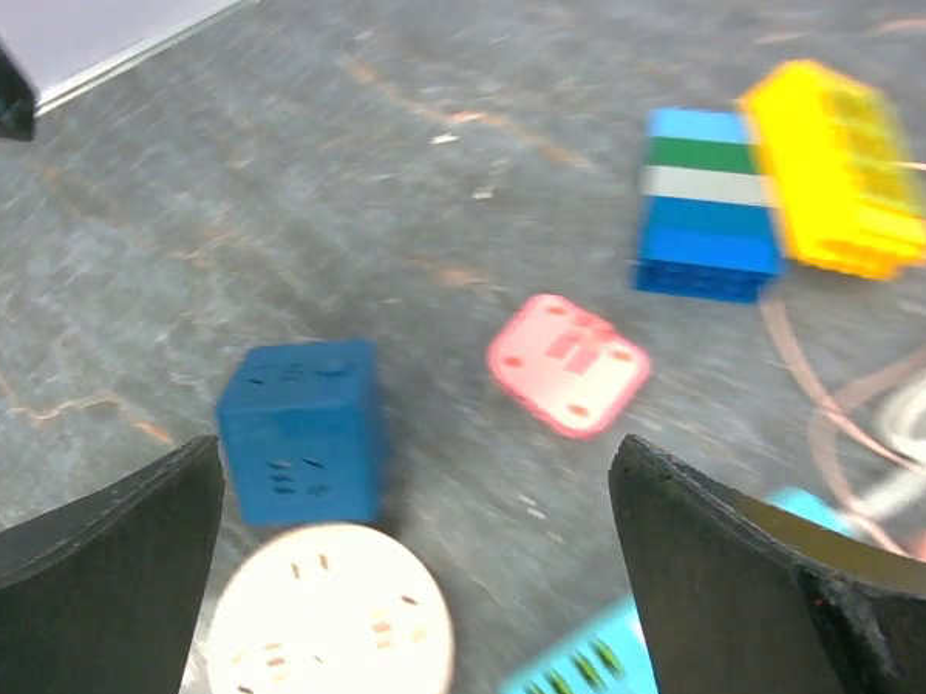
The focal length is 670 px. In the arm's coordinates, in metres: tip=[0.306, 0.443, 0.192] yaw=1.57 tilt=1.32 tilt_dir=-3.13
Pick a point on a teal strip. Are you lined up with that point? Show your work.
Teal strip: at (583, 680)
Where the gripper would land if lowered vertically: (440, 567)
Offset right in the picture ≈ 0.056 m
Offset up in the picture ≈ -0.049 m
Picture right, in the arm's axes = (cos(yaw), sin(yaw)) = (cos(1.57), sin(1.57)) = (0.001, 1.000)
Picture up, in the arm's axes = (-sin(yaw), cos(yaw)) = (-1.000, 0.001)
Move = offset right · picture right + offset up · picture up = 0.056 · (0.001, 1.000) + (-0.049) · (-1.000, 0.001) = (0.049, 0.056) m
Target = tip + move = (0.306, 0.443) + (0.049, 0.056) = (0.355, 0.499) m
Distance to move = √(0.049² + 0.056²) = 0.074 m
Lined up (within 0.02 m)? 0.074 ≥ 0.02, so no
